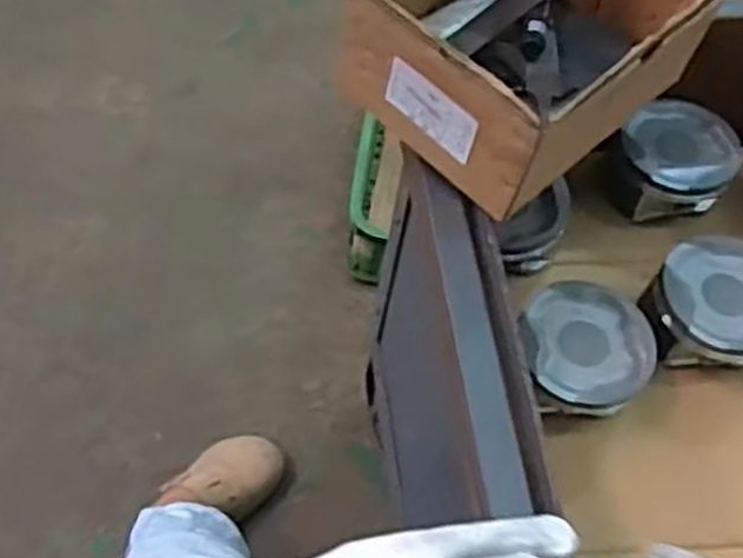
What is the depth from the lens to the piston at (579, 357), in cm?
62.6
